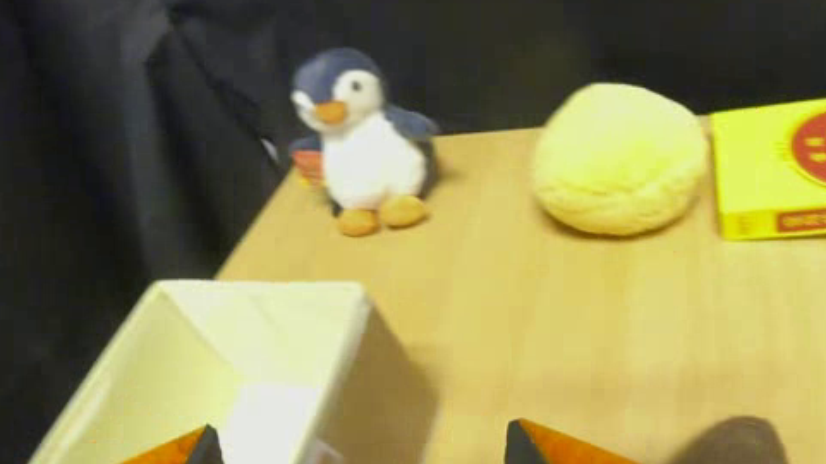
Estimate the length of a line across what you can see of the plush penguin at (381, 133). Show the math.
Actual size ≈ 14.3 cm
Endpoints: (316, 152), (430, 120)
Apparent size = sqrt((430 - 316)^2 + (152 - 120)^2) = 118 px
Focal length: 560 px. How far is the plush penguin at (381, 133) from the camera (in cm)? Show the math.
Depth = focal length * actual size / apparent size = 560 * 14.3 / 118 = 67.9 cm
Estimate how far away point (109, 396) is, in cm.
37.5
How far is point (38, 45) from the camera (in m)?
0.838
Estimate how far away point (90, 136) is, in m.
0.926
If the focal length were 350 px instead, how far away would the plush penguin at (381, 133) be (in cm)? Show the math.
Depth = focal length * actual size / apparent size = 350 * 14.3 / 118 = 42.4 cm
